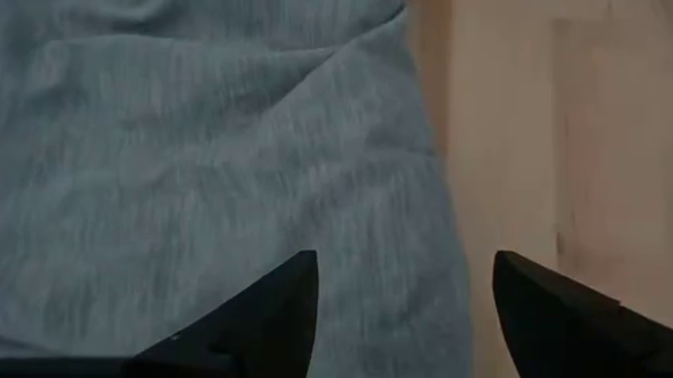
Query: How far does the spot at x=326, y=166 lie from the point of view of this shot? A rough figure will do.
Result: ~170 millimeters
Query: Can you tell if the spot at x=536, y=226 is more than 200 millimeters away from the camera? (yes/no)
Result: no
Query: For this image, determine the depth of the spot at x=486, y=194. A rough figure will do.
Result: ~176 millimeters
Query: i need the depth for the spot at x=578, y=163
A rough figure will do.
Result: ~178 millimeters
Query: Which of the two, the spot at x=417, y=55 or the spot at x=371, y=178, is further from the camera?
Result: the spot at x=417, y=55
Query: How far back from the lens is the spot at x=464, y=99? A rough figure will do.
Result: ~185 millimeters
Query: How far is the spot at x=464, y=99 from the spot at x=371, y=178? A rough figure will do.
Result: ~58 millimeters
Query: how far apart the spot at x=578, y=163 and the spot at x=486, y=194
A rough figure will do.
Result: ~44 millimeters
